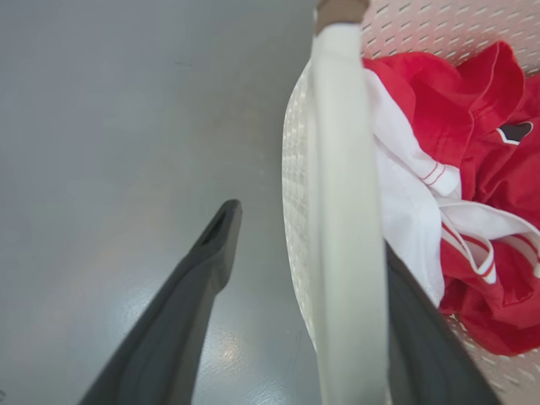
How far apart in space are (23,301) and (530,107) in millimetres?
373

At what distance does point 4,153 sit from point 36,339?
0.418 ft

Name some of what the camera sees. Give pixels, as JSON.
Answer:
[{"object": "handle", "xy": [342, 197]}]

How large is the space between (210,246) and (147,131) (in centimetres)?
13.8

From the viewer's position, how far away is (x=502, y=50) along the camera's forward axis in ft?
0.48

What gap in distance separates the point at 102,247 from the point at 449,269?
0.720ft

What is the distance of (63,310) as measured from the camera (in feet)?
0.64

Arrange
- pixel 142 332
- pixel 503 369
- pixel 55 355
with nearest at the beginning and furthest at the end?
pixel 142 332 < pixel 503 369 < pixel 55 355

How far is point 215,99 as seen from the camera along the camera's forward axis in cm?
19.9

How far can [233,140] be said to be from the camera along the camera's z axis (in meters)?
0.20

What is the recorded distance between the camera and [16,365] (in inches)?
7.50

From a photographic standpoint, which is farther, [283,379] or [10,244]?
[283,379]

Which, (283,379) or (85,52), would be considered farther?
(283,379)

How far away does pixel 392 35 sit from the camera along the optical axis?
0.14 metres

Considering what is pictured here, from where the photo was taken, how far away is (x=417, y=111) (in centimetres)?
15.6

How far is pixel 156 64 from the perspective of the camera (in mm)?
188

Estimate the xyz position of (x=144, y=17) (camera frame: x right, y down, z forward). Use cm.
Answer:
(-8.5, -12.5, 18.2)

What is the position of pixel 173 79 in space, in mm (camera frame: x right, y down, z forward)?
(-67, -86, 191)
